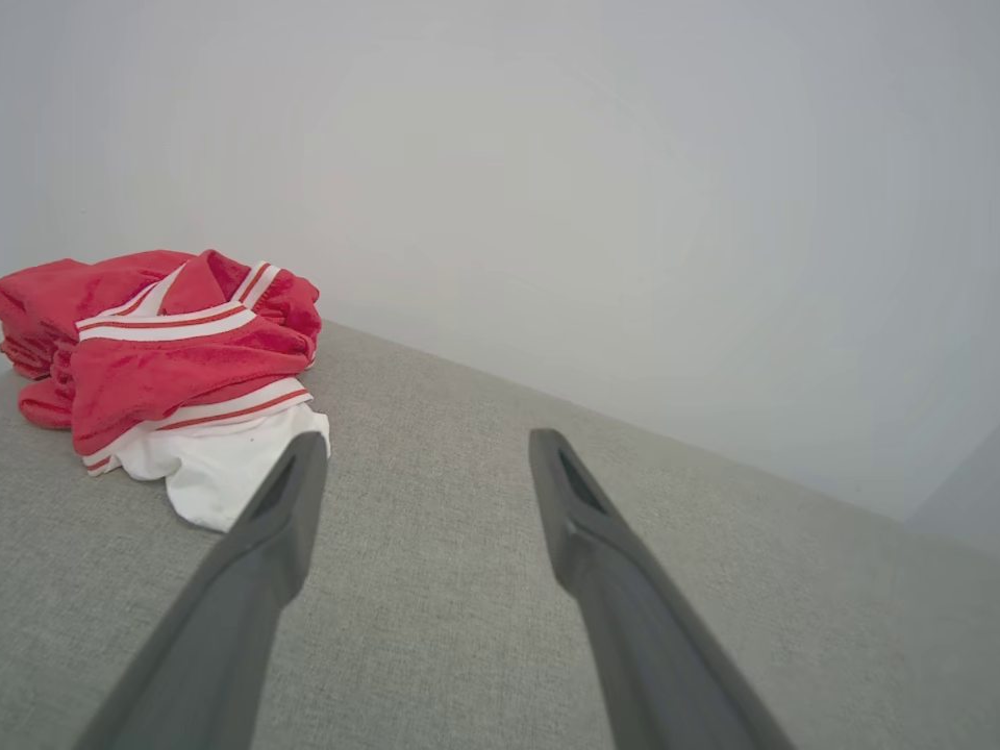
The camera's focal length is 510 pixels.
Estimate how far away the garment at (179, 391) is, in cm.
28.0
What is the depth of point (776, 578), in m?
0.304
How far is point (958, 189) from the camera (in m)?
0.515
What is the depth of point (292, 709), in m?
0.193
